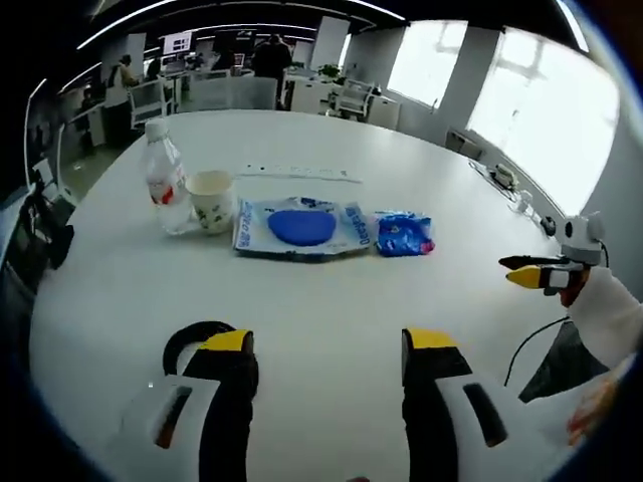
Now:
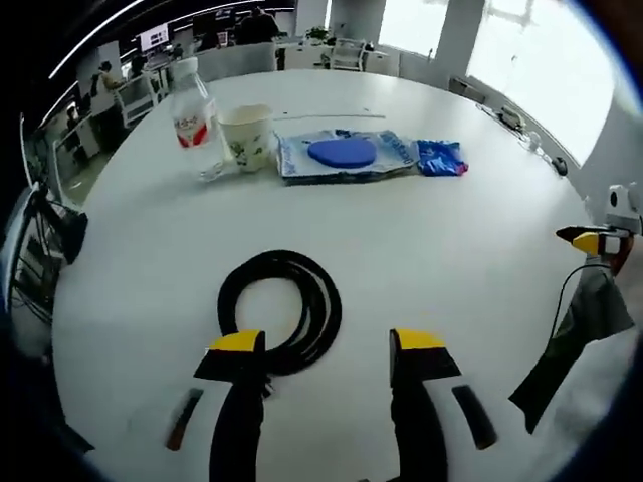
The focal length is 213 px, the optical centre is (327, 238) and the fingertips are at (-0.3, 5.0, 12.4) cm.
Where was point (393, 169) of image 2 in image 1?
[347, 250]
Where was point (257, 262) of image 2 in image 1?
[200, 328]
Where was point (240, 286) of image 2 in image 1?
[183, 344]
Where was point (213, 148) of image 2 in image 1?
[178, 209]
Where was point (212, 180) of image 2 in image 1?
[178, 234]
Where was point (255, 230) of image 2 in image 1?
[203, 297]
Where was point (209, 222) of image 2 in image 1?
[167, 279]
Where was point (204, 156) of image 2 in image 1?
[170, 214]
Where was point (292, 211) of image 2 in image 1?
[238, 285]
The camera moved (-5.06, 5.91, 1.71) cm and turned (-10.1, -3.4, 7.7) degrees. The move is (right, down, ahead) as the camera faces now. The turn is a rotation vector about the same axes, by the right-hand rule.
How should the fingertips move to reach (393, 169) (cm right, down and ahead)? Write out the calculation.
In image 1: (347, 250)
Lens distortion: too large to triangulate
Depth by eye ≈ 28.6 cm
Right of the camera ≈ 9.5 cm
Down from the camera ≈ -10.1 cm
Offset = (right, down, depth) - fingertips = (9.5, -10.1, 28.6) - (-0.3, 5.0, 12.4) = (9.8, -15.1, 16.2) cm
Between the fingers? no
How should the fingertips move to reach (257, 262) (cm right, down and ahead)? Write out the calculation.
In image 1: (200, 328)
Lens distortion: too large to triangulate
Depth by eye ≈ 18.9 cm
Right of the camera ≈ -6.5 cm
Down from the camera ≈ 2.2 cm
Offset = (right, down, depth) - fingertips = (-6.5, 2.2, 18.9) - (-0.3, 5.0, 12.4) = (-6.2, -2.8, 6.5) cm
Between the fingers? no
